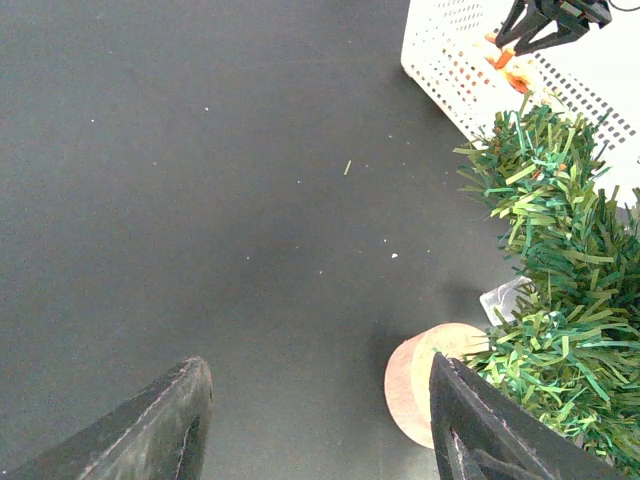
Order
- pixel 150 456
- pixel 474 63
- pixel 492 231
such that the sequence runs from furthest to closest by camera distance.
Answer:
1. pixel 492 231
2. pixel 474 63
3. pixel 150 456

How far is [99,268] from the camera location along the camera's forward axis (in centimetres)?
31.3

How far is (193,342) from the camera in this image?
0.31 m

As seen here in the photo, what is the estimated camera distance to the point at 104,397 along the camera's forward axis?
277mm

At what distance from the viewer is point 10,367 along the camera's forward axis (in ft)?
0.89

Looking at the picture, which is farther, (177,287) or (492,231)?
(492,231)

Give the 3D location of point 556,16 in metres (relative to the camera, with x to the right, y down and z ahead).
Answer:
(0.263, -0.253, 0.435)

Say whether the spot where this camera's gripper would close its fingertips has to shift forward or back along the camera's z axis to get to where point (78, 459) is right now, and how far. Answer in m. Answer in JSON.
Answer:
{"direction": "back", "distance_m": 0.043}

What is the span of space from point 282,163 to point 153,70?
170 millimetres

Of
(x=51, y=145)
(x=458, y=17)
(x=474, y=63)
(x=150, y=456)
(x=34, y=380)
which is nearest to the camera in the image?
(x=150, y=456)

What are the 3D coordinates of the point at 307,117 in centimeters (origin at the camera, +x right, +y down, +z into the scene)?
(-1.6, -14.0, 44.0)

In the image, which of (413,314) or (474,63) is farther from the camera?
(474,63)

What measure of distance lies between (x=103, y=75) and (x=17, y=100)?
0.259ft

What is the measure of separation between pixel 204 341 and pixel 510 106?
36.4 cm

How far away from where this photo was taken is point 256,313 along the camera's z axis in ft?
1.09

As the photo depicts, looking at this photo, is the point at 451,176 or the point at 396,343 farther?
the point at 451,176

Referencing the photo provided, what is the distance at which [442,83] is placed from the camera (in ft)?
1.53

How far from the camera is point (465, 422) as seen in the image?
7.3cm

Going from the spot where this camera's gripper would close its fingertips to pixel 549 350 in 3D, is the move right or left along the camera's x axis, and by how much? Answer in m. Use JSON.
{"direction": "right", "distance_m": 0.069}

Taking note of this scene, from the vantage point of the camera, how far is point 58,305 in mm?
294

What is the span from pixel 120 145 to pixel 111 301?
15.1 centimetres

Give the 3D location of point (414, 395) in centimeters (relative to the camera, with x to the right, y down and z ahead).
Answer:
(6.9, 11.4, 29.1)

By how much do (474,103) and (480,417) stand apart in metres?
0.44

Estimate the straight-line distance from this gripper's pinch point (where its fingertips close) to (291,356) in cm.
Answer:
23.8

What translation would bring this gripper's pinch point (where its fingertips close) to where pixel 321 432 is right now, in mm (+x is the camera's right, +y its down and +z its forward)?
(-1, 115, 210)

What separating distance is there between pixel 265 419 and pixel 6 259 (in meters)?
0.23

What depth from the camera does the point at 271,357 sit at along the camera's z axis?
1.050 feet
